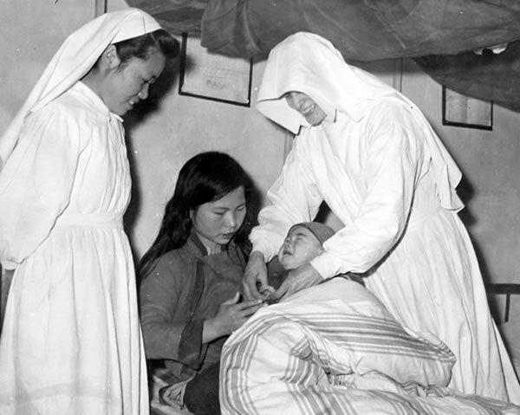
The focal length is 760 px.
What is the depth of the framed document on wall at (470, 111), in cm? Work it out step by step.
Opposite edges: (441, 108), (493, 108)
Physical size ≈ 25.8 cm
Size in pixels = 493 - 441 = 52 px
Depth = focal length · physical size / size in pixels = 760 · 25.8 / 52 = 377.1 cm
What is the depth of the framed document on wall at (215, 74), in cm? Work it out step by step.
Opposite edges: (180, 64), (252, 78)
Physical size ≈ 28.1 cm
Size in pixels = √((252 - 180)² + (78 - 64)²) = 73 px
Depth = focal length · physical size / size in pixels = 760 · 28.1 / 73 = 292.5 cm
